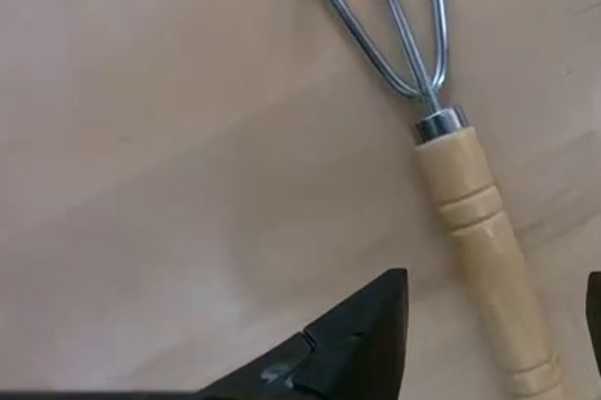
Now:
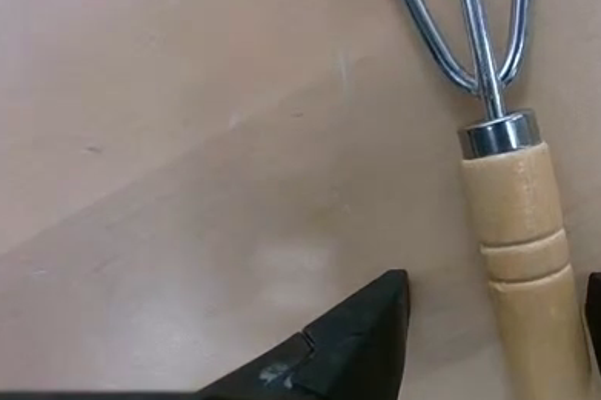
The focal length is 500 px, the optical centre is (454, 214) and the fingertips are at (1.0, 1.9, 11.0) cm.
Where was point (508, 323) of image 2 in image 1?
[466, 263]
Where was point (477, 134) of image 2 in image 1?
[422, 126]
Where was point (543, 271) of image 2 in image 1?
[484, 215]
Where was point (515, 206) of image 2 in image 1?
[458, 172]
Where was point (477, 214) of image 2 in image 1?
[430, 184]
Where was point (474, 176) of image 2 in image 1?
[424, 156]
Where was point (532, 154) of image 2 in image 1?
[464, 134]
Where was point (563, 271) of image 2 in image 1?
[499, 215]
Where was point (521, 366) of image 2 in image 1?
[481, 296]
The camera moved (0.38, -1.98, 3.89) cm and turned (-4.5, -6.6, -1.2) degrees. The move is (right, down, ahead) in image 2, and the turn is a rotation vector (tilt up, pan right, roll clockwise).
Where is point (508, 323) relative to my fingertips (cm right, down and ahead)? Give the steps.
In image 1: (466, 263)
Lens distortion: small
Corrected for the turn = (466, 263) rotated by (4.5, 6.6, 1.2) degrees = (523, 225)
Disparity in y = 225 - 323 = -98 px
Pixels from centre = 225 - 214 = 11 px
Depth = (focal length * move down - pixels from centre * move ahead) / disparity = (500 * (-1.98) - 11 * 3.89) / (-98) = (-990 - 42.79) / (-98) = -1032.79 / (-98) = 10.5 cm
Right of the camera = (x - centre x) * depth / focal length = (508 - 454) * 10.5 / 500 = 1.1 cm
Down from the camera = (y - centre y) * depth / focal length = (323 - 214) * 10.5 / 500 = 2.3 cm
From the fingertips = (right, down, depth) - fingertips = (1.1, 2.3, 10.5) - (1.0, 1.9, 11.0) = (0.1, 0.4, -0.5) cm
Would the fingertips close on that exact spot? yes
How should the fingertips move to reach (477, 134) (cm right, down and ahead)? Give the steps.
In image 1: (422, 126)
Lens distortion: small
Corrected for the turn = (422, 126) rotated by (4.5, 6.6, 1.2) degrees = (482, 85)
Disparity in y = 85 - 134 = -49 px
Pixels from centre = 85 - 214 = -129 px
Depth = (focal length * move down - pixels from centre * move ahead) / disparity = (500 * (-1.98) - (-129) * 3.89) / (-49) = (-990 - (-501.81)) / (-49) = -488.19 / (-49) = 10.0 cm
Right of the camera = (x - centre x) * depth / focal length = (477 - 454) * 10.0 / 500 = 0.5 cm
Down from the camera = (y - centre y) * depth / focal length = (134 - 214) * 10.0 / 500 = -1.6 cm
From the fingertips = (right, down, depth) - fingertips = (0.5, -1.6, 10.0) - (1.0, 1.9, 11.0) = (-0.5, -3.5, -1.0) cm
Would the fingertips close on that exact spot? no
